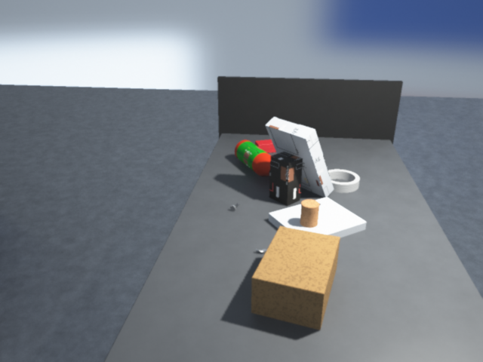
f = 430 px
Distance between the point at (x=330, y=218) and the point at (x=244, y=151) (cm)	37.9 cm
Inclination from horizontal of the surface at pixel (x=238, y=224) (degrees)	0 deg
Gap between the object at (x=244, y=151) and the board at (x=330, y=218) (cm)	15.2 cm
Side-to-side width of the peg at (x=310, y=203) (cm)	3.8 cm
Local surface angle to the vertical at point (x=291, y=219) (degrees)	90 deg
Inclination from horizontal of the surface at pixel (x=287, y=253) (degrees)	0 deg
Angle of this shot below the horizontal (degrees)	25 deg
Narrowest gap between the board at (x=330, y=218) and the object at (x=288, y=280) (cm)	4.2 cm
